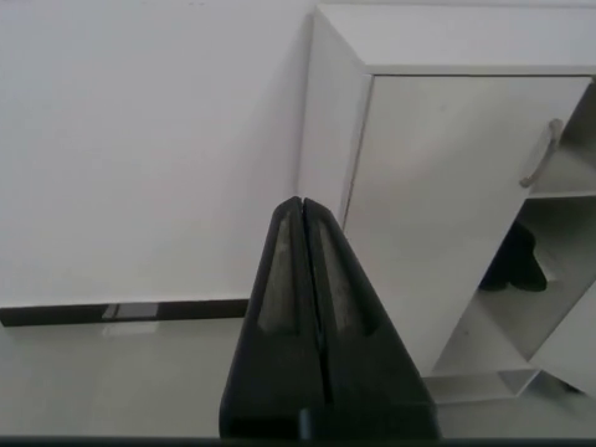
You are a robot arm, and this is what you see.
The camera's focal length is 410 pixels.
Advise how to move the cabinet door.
Grip the curved handle and pull gently.

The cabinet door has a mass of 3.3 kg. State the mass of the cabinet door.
The cabinet door has a mass of 3.3 kg.

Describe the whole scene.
A dark gripper with its fingers together reaches up from the bottom of the view. Behind it are a white wall with a black baseboard and a pale floor. On the right stands a white cabinet with a curved handle on its door and a dark object on a shelf inside.

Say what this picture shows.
A dark two-fingered gripper points toward a plain white wall and a white cabinet with a handled door and open shelving.

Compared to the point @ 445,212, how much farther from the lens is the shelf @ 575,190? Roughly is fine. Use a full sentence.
The shelf @ 575,190 sits deeper in the scene than the point @ 445,212, by 4 inches.

